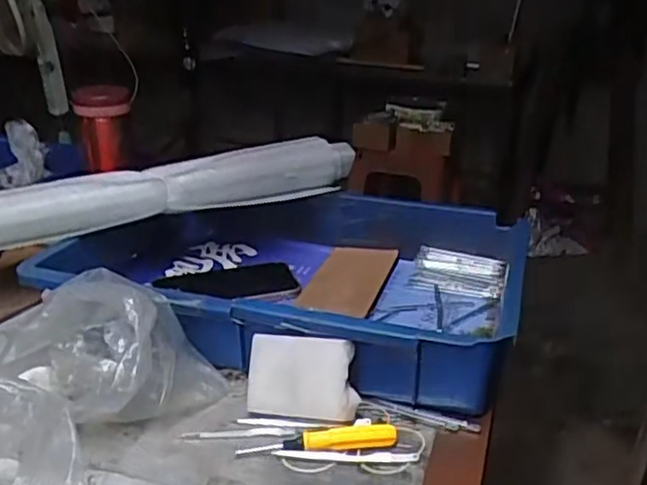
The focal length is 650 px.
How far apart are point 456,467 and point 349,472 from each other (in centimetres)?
7.6

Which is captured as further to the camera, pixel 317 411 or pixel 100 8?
pixel 100 8

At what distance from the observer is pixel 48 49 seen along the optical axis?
5.678ft

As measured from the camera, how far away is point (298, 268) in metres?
0.744

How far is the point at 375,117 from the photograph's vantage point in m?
1.513

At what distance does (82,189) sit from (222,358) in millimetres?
218

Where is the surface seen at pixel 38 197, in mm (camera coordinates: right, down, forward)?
(-258, -41, 605)

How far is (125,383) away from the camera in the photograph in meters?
0.462

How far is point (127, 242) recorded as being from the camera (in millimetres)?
711

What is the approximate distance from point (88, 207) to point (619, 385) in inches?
53.01

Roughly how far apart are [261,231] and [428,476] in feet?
1.253

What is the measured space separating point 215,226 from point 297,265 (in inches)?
4.25

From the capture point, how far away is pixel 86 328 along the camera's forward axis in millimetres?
514

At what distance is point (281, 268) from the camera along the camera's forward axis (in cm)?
71.2

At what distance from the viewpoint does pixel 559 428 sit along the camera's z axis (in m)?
1.367

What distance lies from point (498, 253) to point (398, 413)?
24.8 cm

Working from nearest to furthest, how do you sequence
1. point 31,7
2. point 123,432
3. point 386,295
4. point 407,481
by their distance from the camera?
point 407,481
point 123,432
point 386,295
point 31,7

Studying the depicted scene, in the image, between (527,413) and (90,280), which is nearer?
(90,280)

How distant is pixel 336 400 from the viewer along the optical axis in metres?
0.488

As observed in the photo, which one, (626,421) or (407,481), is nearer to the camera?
(407,481)

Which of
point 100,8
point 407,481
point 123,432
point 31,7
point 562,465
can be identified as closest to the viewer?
point 407,481

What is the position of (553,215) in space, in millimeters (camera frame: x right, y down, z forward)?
(714, -84, 1983)

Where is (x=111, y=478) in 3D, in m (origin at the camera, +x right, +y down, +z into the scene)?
(-0.145, 0.162, 0.454)
